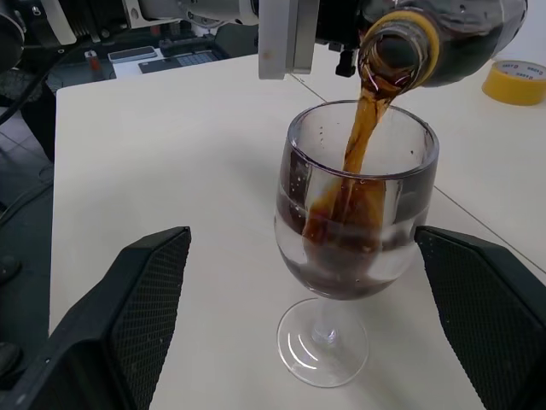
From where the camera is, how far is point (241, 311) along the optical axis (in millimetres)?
262

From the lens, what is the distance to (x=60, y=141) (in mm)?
455

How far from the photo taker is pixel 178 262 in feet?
0.30

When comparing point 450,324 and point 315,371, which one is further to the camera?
point 315,371

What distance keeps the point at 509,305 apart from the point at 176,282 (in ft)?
0.25

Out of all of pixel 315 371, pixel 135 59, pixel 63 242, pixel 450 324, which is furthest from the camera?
pixel 135 59

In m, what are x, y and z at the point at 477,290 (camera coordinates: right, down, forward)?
(0.045, 0.019, 0.073)

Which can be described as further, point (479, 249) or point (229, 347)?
point (229, 347)

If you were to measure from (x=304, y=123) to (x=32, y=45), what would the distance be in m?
0.24

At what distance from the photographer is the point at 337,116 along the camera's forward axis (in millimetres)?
156

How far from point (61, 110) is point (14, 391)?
0.58 meters

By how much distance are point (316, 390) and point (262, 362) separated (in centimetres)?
4.1

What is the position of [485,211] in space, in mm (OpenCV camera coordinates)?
(221, 6, 341)

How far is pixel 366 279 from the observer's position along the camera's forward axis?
151 mm

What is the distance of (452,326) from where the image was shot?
0.08 metres

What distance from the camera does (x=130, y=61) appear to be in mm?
862

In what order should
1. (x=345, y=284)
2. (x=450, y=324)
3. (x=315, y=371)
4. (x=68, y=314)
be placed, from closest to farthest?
1. (x=68, y=314)
2. (x=450, y=324)
3. (x=345, y=284)
4. (x=315, y=371)

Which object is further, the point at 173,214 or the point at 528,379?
the point at 173,214

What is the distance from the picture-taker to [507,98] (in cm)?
50.5

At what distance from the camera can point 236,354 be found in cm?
24.0

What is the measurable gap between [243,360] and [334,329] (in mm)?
73

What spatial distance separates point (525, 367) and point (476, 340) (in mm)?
10

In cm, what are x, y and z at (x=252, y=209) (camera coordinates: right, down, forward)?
(-1.7, 0.5, 34.6)
